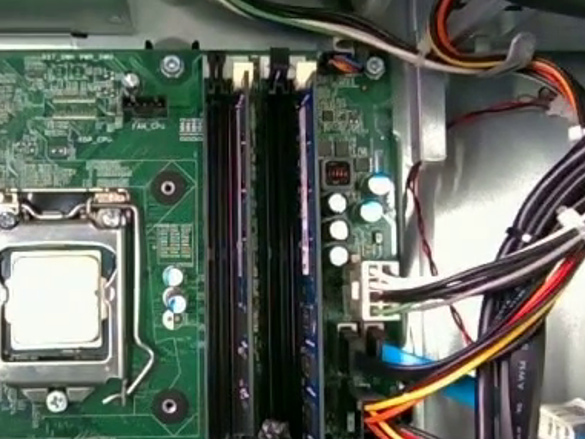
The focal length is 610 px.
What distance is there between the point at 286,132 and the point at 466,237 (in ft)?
0.283

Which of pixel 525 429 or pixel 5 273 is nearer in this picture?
pixel 525 429

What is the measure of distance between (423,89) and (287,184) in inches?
2.60

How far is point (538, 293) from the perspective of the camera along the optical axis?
0.574 feet

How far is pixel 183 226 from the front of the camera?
21.0 centimetres

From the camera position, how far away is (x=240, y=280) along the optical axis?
0.684 feet

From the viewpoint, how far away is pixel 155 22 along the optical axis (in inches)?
8.81

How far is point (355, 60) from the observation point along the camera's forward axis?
219mm

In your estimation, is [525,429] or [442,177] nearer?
[525,429]

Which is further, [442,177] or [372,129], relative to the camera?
[442,177]

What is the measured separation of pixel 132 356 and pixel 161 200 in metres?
0.055

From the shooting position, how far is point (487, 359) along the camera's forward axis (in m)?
0.173

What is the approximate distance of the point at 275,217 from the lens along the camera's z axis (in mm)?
210

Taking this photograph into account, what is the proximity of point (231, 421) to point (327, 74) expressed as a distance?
0.127 meters

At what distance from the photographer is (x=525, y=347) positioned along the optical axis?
17.3 cm

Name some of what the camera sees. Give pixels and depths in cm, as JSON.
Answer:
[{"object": "green motherboard", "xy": [65, 140], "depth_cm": 20.6}, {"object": "silver processor", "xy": [56, 301], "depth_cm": 19.6}]

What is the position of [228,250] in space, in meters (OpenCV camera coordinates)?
(-0.022, 0.011, 0.209)

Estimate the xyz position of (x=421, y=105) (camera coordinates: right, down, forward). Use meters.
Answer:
(0.047, -0.042, 0.232)
